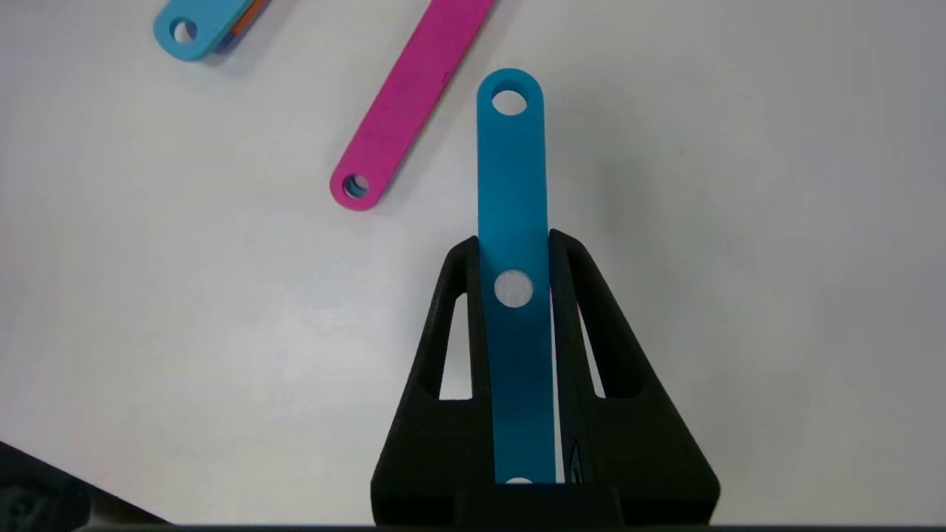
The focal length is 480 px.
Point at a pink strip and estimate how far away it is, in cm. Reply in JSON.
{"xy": [422, 67], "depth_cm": 18.0}
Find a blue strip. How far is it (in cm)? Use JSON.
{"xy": [511, 135], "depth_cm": 12.9}
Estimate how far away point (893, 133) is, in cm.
21.0
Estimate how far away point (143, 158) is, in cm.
18.5
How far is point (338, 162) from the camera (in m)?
0.180
